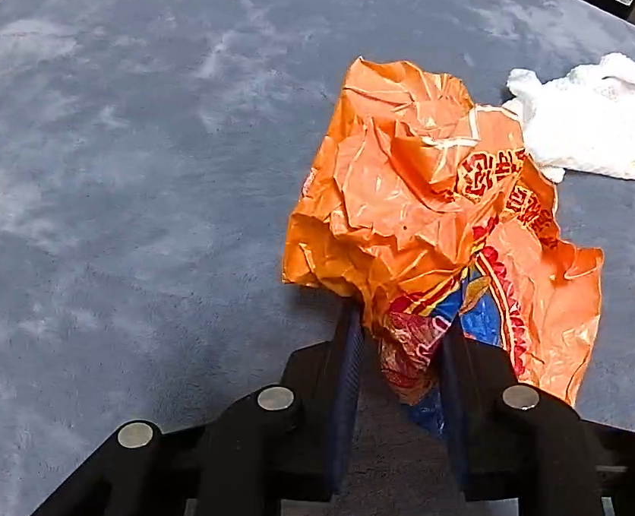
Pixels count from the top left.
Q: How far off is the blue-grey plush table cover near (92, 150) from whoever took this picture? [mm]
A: 191 mm
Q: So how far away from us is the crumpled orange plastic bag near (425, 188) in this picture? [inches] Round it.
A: 4 in
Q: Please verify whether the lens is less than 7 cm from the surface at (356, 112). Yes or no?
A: no
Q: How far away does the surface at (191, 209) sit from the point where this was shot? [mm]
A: 183 mm
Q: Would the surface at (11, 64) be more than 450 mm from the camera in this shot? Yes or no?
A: no
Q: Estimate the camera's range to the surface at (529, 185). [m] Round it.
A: 0.13 m
